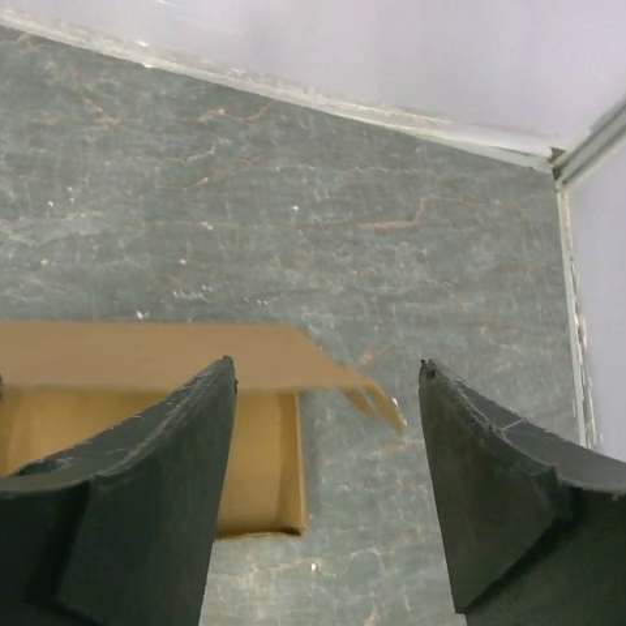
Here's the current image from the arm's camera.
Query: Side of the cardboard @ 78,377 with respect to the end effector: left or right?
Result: left
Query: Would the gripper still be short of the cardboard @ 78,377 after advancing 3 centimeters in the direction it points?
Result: yes
